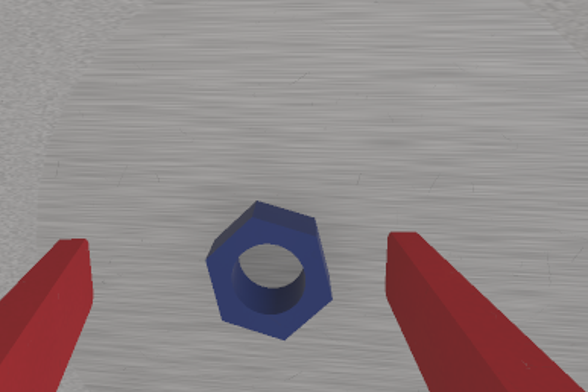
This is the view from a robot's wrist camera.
The up/down offset of the plate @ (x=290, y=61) from the tool axis, in the end effector's frame, is 3.8 cm up.
For the fingers to line up with the nut, the hand should shift 0.5 cm to the right.
In the camera picture, the vertical way to aim at the nut is down.
Taken left-right from the claw, the plate is located 1.3 cm to the right.
